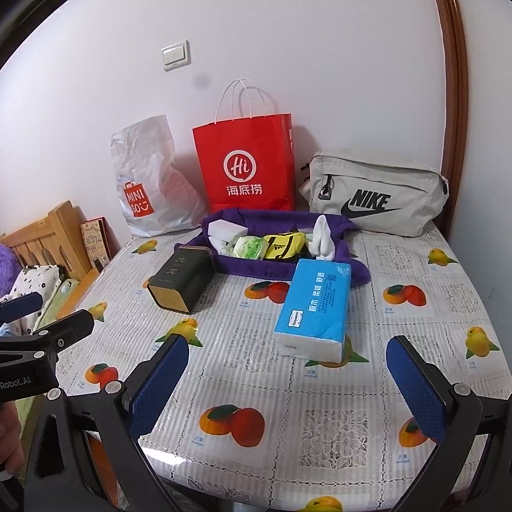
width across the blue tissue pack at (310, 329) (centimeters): 8.7
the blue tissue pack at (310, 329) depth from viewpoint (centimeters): 29.5
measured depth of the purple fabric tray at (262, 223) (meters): 0.621
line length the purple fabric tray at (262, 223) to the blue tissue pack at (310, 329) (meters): 0.391
